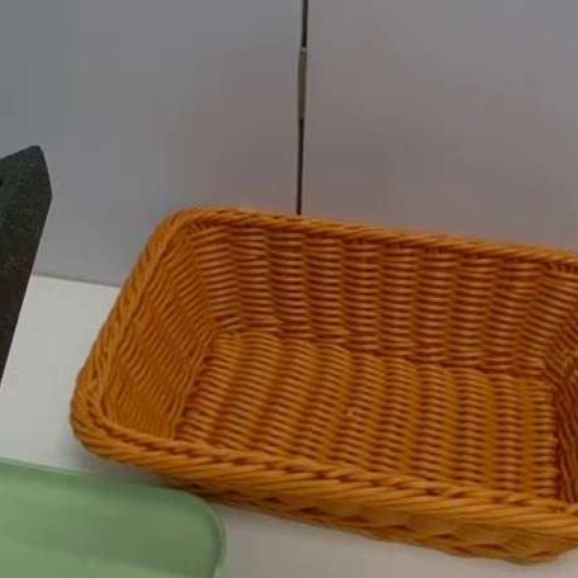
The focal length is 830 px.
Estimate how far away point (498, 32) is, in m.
0.446
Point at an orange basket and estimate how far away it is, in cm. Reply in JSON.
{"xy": [383, 380], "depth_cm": 53.2}
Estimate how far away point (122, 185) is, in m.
0.556
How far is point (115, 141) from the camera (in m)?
0.535
